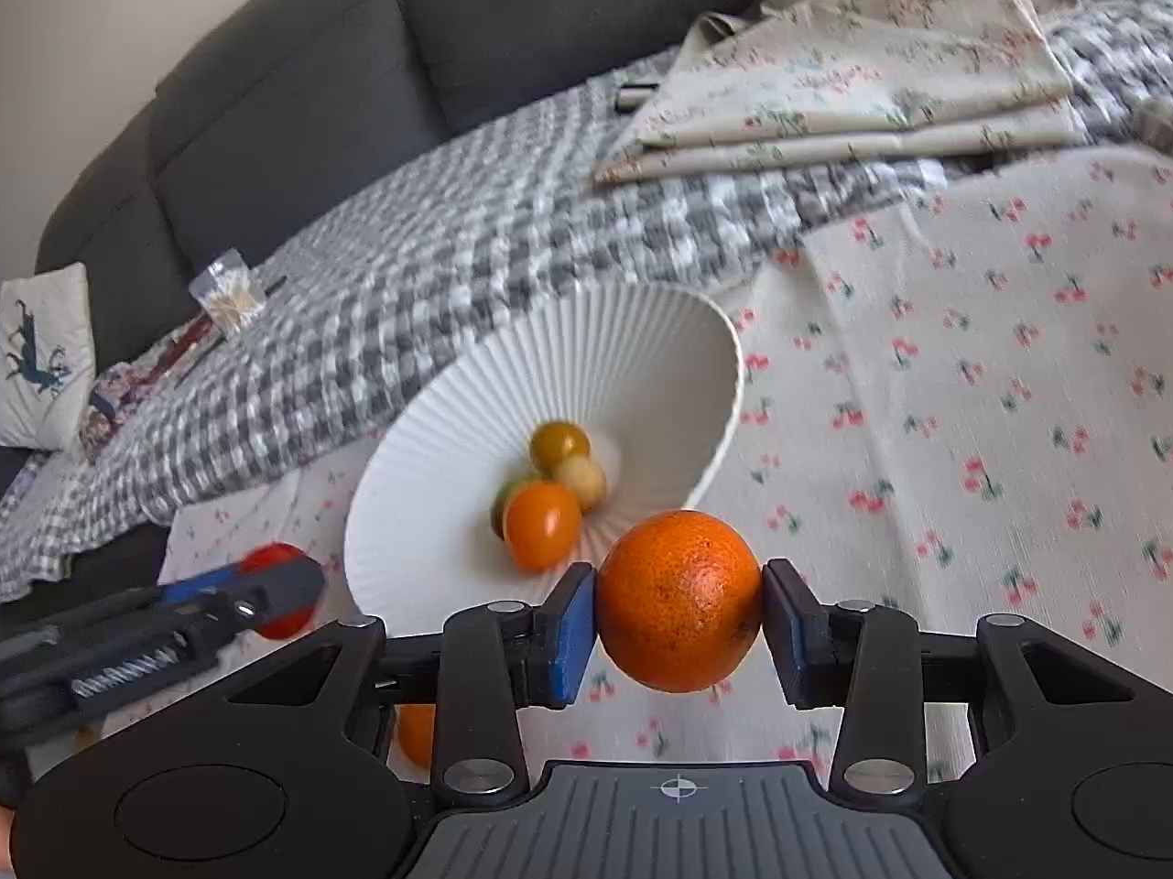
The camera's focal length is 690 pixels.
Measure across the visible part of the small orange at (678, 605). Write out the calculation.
Physical size ≈ 3.7 cm
Opposite edges: (675, 693), (683, 510)
Apparent size = √((683 − 675)² + (693 − 510)²) = 183 px
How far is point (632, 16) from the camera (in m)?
0.717
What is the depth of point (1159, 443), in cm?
20.2
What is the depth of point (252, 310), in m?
0.643
